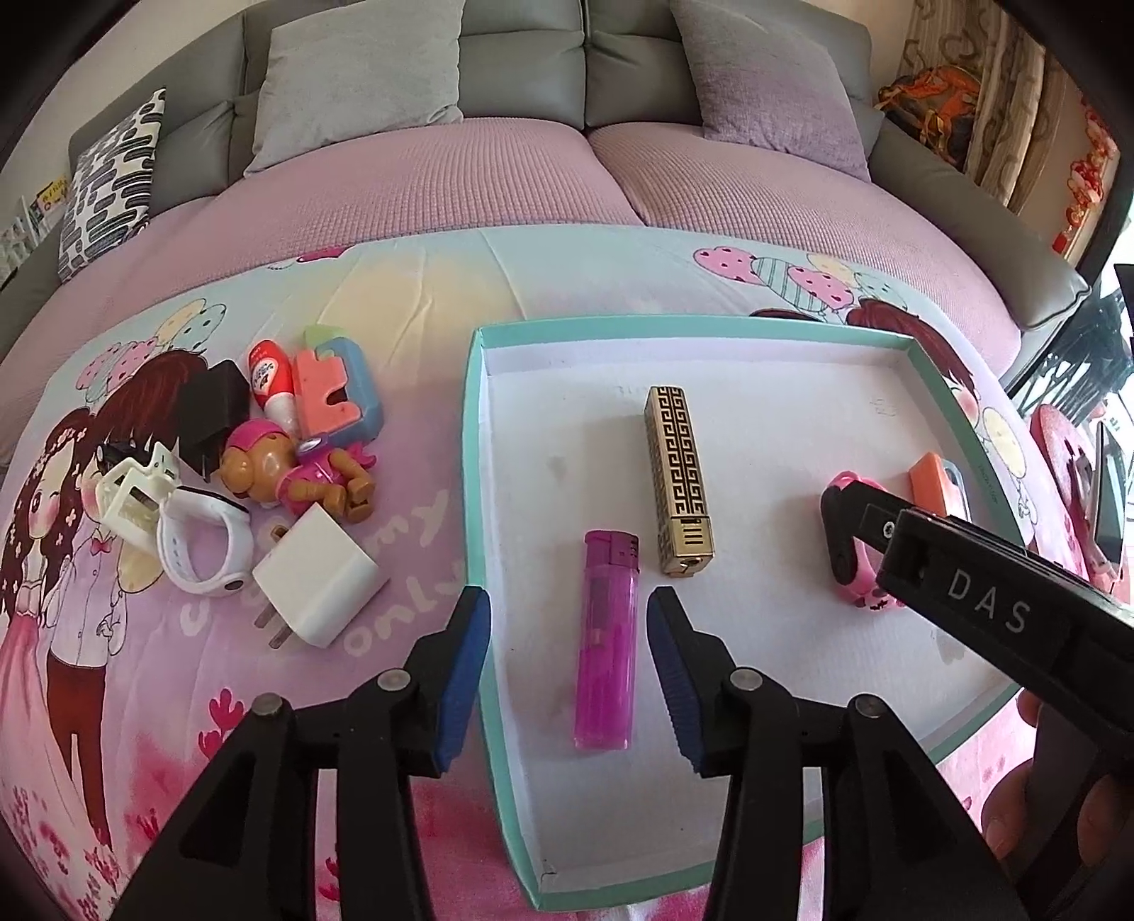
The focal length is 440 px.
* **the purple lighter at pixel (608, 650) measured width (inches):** 0.8
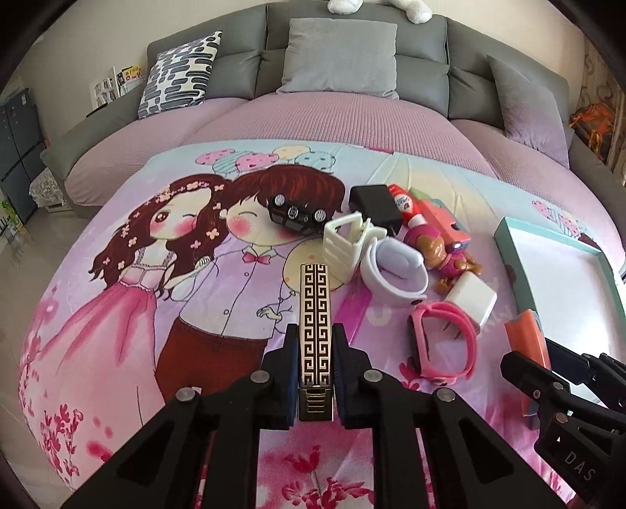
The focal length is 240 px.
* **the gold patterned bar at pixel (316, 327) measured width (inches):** 0.5
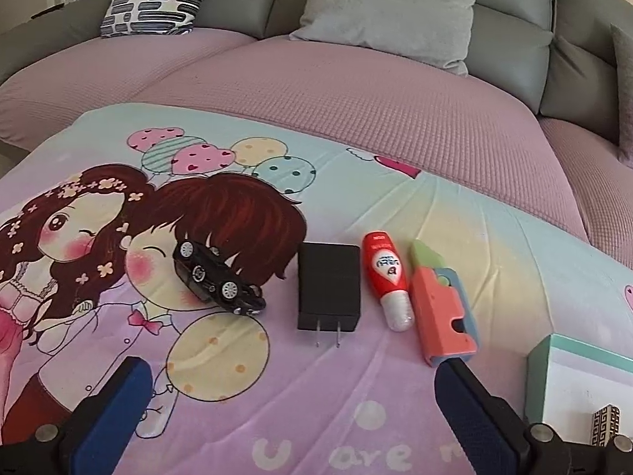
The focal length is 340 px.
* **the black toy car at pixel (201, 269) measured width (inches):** 1.1
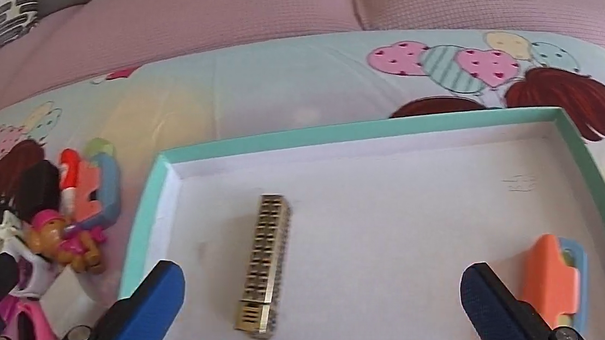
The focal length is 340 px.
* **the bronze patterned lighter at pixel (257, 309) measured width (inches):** 0.7
